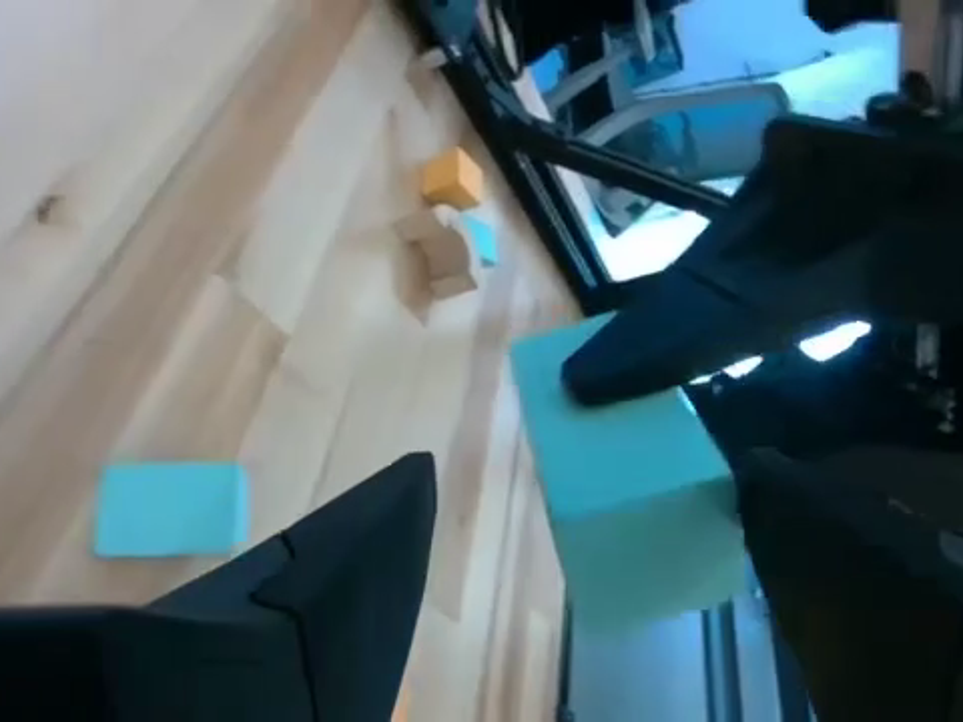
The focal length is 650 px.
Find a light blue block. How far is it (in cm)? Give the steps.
Pixel: (169, 504)
Opposite edges: (171, 464), (171, 554)
Apparent size = 554 − 464 = 90 px
True size ≈ 3.0 cm
Depth = focal length × true size / apparent size = 650 × 3.0 / 90 = 21.7 cm
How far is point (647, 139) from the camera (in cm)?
220.3
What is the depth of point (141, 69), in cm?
25.6
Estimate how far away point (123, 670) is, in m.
0.037
